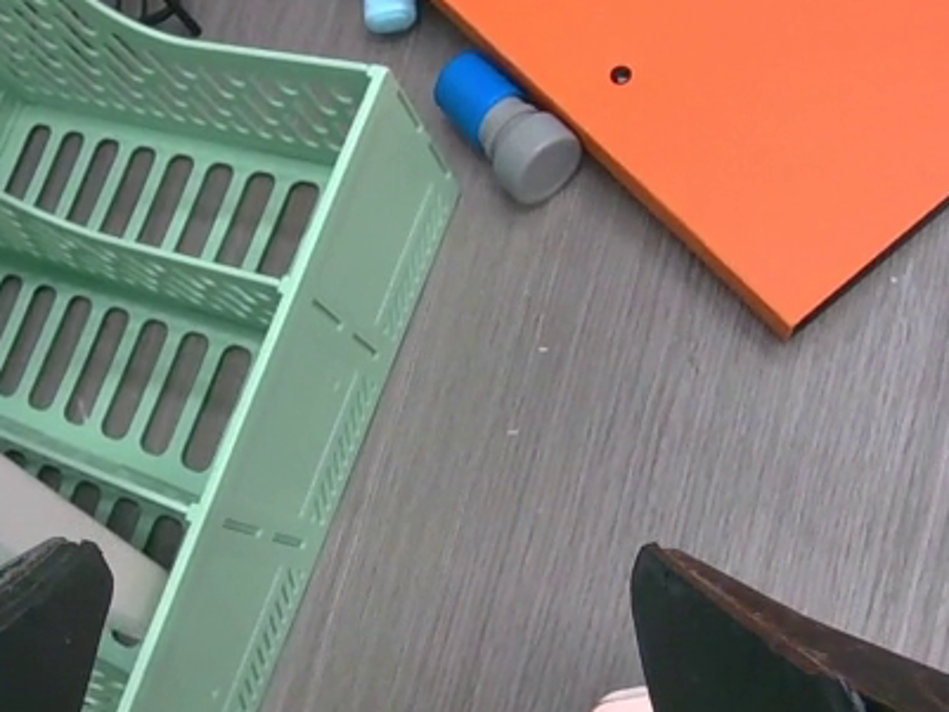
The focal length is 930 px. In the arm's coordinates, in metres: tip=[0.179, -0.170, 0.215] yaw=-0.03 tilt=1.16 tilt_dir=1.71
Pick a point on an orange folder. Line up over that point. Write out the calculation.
Orange folder: at (796, 57)
Spot straight below the gripper: (576, 636)
Gap right in the picture ≈ 0.094 m
Gap up in the picture ≈ 0.198 m
Picture right, in the arm's axes = (cos(yaw), sin(yaw)) = (cos(-0.03), sin(-0.03)) = (1.000, -0.030)
Picture up, in the arm's axes = (-sin(yaw), cos(yaw)) = (0.030, 1.000)
Move = gap right × picture right + gap up × picture up = 0.094 × (1.000, -0.030) + 0.198 × (0.030, 1.000) = (0.100, 0.195) m
New position = tip + move = (0.179, -0.170) + (0.100, 0.195) = (0.279, 0.025) m
Distance to move = √(0.100² + 0.195²) = 0.219 m
Lined up already (within 0.02 m)? 0.219 ≥ 0.02, so no
